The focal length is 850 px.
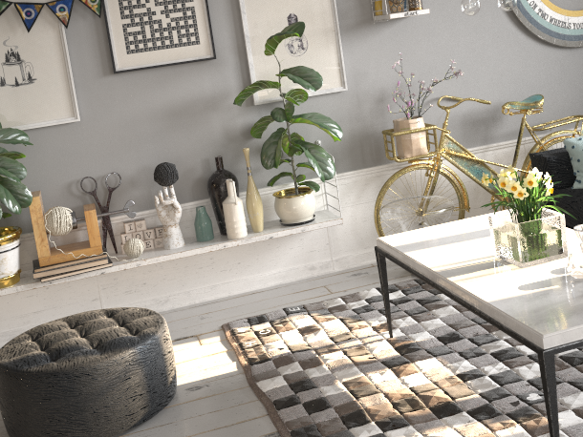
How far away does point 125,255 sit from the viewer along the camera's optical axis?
189 inches

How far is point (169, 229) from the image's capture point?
476 cm

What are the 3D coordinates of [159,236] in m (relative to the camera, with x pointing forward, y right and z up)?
(4.84, -0.74, -0.09)

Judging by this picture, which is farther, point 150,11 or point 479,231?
point 150,11

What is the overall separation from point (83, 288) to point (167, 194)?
728 millimetres

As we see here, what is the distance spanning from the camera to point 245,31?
482cm

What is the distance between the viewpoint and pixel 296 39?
4911mm

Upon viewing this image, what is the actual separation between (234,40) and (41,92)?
1.10 m

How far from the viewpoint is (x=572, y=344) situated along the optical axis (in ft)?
8.43

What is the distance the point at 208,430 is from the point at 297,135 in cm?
201

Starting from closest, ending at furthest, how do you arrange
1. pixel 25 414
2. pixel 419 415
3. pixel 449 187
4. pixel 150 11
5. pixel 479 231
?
pixel 419 415
pixel 25 414
pixel 479 231
pixel 150 11
pixel 449 187

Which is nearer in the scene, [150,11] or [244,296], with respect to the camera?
[150,11]

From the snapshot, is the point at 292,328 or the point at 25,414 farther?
the point at 292,328

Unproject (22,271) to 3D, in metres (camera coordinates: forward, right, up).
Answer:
(4.79, -1.47, -0.28)

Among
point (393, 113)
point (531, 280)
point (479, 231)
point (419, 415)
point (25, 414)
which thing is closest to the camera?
point (531, 280)

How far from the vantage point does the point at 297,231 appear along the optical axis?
484 cm

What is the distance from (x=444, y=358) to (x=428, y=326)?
397mm

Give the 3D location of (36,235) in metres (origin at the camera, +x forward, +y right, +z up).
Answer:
(4.52, -1.32, -0.08)

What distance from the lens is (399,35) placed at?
5093 millimetres

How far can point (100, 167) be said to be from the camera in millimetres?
4792

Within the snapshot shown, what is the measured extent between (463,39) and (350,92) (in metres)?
0.82

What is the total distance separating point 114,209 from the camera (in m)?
4.86

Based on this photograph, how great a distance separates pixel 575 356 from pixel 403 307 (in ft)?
3.51
